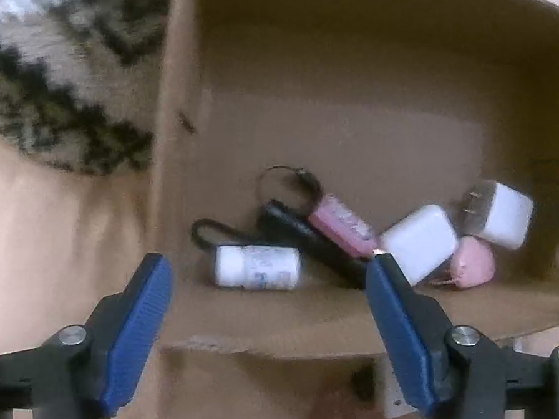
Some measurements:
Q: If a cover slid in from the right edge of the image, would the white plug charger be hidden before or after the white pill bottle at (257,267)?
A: Before.
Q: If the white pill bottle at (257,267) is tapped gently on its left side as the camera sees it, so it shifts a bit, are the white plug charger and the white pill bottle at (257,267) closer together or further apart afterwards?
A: Closer together.
